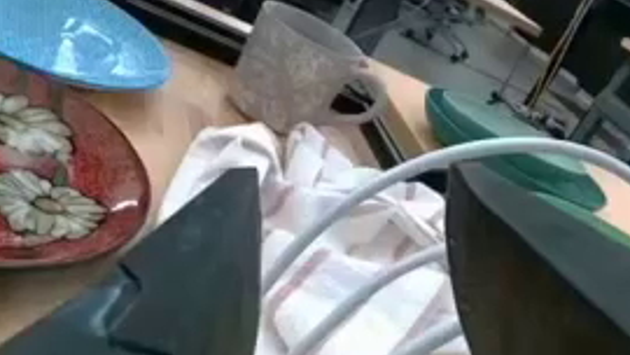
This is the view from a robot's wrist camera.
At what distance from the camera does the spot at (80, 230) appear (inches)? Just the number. 15.4
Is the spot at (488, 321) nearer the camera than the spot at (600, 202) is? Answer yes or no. Yes.
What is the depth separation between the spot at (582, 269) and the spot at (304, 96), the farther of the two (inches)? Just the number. 23.7
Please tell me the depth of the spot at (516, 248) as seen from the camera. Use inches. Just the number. 3.4
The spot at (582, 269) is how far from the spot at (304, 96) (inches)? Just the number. 24.0
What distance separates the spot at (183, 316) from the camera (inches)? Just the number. 2.9
